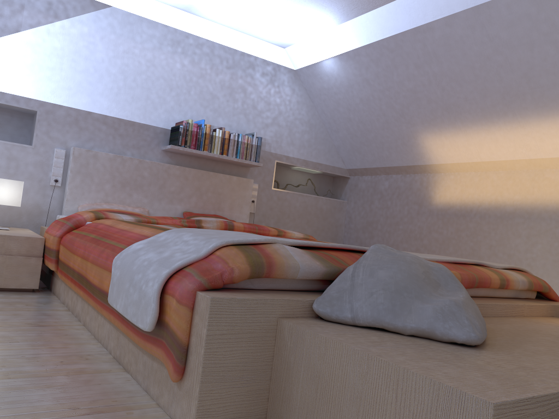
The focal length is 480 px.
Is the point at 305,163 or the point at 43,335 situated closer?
the point at 43,335

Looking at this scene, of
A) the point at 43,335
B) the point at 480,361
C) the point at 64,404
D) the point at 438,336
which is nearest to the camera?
the point at 480,361

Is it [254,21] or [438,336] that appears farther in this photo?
[254,21]

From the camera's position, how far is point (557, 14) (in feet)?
9.70

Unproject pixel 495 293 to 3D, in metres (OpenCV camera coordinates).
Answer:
(0.95, 0.37, 2.12)

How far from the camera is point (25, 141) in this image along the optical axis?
3.93 m

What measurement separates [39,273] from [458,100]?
10.7 ft

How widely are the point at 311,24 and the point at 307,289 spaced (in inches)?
131

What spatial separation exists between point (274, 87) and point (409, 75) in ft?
4.69

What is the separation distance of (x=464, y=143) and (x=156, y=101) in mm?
2654

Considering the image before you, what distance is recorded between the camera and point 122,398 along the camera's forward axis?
55.9 inches

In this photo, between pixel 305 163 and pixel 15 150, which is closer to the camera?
pixel 15 150

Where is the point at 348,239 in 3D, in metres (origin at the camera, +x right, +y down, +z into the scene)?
(0.76, 0.33, 5.39)

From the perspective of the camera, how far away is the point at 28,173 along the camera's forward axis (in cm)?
368

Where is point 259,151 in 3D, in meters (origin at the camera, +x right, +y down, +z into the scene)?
(-0.19, -0.54, 4.57)

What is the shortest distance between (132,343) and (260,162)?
10.9ft

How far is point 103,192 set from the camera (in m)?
3.89

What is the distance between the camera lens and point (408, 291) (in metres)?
1.37

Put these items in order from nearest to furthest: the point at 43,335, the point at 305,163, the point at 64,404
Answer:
the point at 64,404
the point at 43,335
the point at 305,163

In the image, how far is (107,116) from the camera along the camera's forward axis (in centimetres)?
399

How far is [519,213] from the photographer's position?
380 centimetres

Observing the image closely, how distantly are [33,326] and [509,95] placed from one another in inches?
132

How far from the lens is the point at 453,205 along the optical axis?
4303 mm
